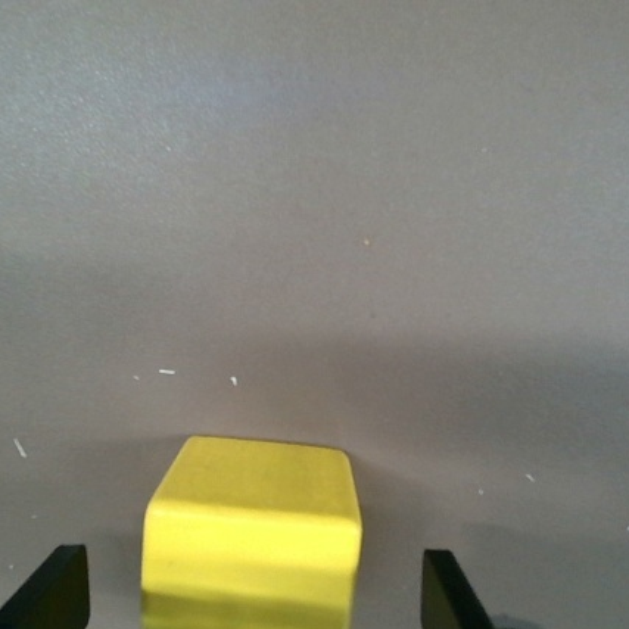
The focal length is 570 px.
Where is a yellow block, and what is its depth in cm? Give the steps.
Position in the image: (251, 560)
Opposite edges: (144, 559), (353, 579)
Size in pixels = √((353 − 144)² + (579 − 559)²) = 210 px
Actual size ≈ 4.8 cm
Depth = focal length × actual size / size in pixels = 570 × 4.8 / 210 = 13.0 cm
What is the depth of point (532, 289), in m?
0.165
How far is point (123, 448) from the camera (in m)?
0.179
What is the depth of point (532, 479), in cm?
17.6
